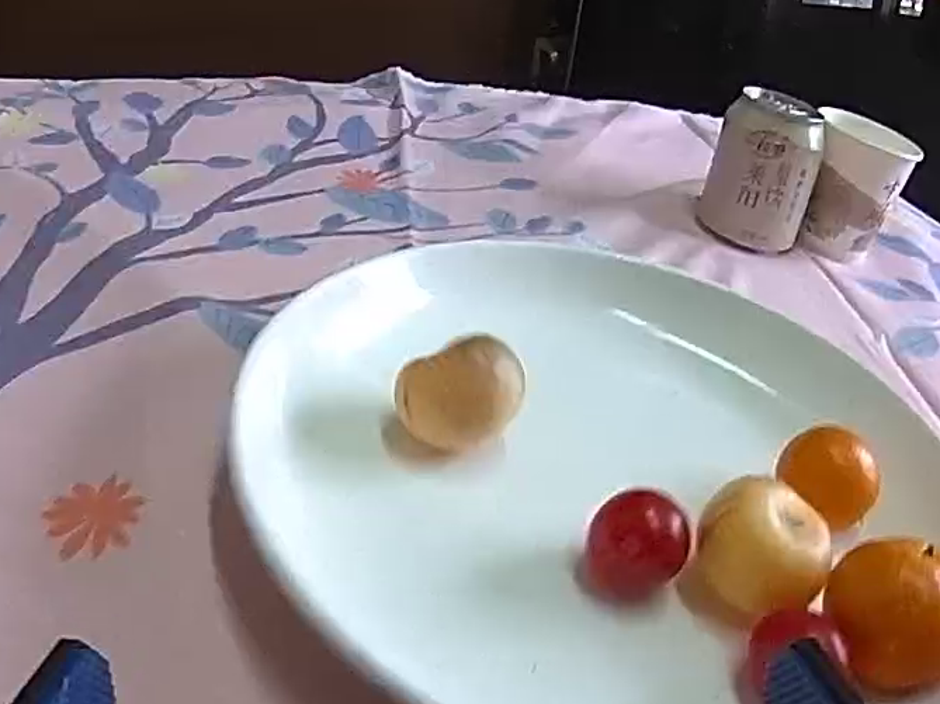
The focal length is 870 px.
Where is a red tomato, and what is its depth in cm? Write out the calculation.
Location: (640, 536)
Edges: (637, 489), (637, 597)
Span in the image = 597 - 489 = 108 px
Physical span ≈ 3.1 cm
Distance from the camera = focal length · physical span / span in the image = 870 · 3.1 / 108 = 25.0 cm
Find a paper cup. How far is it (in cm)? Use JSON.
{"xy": [866, 162], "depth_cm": 46.1}
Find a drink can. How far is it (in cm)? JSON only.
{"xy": [765, 167], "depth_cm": 46.2}
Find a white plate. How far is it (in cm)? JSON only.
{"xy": [444, 581], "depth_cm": 23.9}
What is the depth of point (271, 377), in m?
0.258
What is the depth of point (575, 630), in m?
0.232
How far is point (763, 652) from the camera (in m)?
0.210
